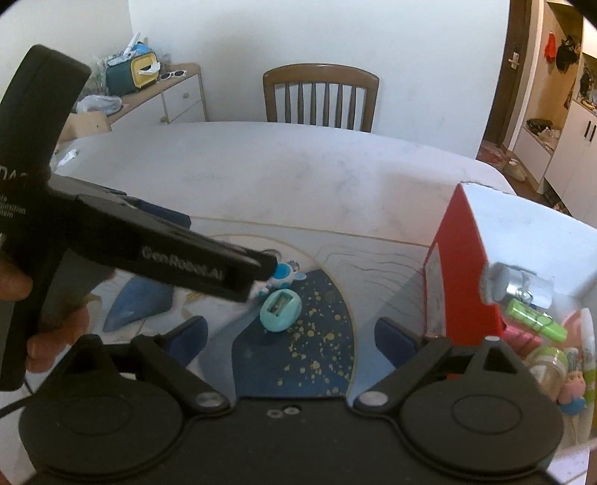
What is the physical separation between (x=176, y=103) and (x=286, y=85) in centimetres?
44.1

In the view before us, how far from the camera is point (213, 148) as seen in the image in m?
0.458

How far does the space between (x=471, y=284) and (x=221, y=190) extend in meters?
0.327

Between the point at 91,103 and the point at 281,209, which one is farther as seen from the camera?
the point at 91,103

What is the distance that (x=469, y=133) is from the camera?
0.964 meters

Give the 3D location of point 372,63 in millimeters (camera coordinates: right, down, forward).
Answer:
(311, -745, 866)

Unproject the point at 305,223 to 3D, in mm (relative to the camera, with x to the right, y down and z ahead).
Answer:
(15, -37, 324)

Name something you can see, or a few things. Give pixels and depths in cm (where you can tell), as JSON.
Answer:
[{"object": "silver cylinder", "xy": [518, 287], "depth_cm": 20.6}, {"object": "low sideboard", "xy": [175, 97], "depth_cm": 88.1}, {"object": "printed mat", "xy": [298, 335], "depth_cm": 23.0}, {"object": "green tube", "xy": [537, 317]}]

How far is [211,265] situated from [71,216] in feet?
0.218

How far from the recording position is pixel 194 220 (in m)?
0.332

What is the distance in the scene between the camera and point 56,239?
8.0cm

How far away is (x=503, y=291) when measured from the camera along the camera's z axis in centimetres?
21.8

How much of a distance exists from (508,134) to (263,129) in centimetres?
291.7

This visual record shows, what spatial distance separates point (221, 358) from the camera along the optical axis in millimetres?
216

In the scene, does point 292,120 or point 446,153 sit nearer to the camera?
point 446,153

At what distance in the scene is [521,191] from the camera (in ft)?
5.645

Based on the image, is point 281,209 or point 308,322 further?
point 281,209

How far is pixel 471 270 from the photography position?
15.7cm
